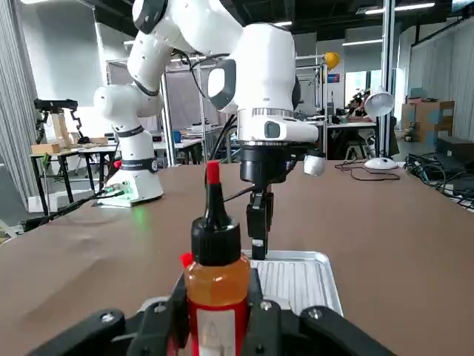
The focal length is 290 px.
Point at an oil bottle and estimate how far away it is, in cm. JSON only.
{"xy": [218, 276], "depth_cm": 11.5}
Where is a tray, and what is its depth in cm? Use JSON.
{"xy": [297, 277], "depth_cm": 50.1}
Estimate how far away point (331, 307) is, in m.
0.418
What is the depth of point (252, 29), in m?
0.428
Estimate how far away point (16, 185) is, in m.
3.313
